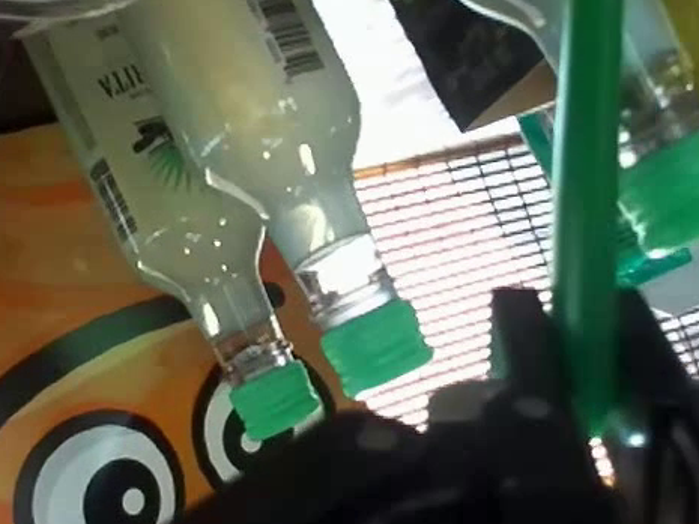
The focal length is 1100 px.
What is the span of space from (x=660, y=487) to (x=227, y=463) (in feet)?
1.201

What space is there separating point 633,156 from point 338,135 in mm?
87

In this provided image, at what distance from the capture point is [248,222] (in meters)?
0.359

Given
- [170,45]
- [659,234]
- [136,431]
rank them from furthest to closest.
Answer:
[136,431], [170,45], [659,234]

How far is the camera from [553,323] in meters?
0.151

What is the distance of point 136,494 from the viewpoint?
449 millimetres

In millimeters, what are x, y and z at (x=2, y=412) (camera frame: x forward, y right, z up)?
(429, -133, -58)

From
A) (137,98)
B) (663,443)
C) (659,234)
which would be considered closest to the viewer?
(663,443)

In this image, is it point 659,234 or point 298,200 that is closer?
point 659,234

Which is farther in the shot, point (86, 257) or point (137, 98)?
point (86, 257)

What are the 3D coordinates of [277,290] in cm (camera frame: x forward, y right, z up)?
(51.9, -3.4, -1.3)

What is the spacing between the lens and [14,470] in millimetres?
424

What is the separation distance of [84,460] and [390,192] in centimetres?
115.4

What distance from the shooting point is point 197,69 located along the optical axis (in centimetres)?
26.7

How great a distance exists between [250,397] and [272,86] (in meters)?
0.123

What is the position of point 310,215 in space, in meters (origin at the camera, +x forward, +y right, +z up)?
(0.273, -0.010, 0.012)

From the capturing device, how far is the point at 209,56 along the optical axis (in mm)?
265

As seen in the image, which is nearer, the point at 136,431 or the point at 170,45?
the point at 170,45

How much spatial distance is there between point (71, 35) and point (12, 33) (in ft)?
0.214

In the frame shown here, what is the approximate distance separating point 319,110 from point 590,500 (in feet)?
0.586

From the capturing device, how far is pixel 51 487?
1.408 feet

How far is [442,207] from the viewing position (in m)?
1.606

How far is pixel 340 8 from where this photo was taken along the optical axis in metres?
0.500
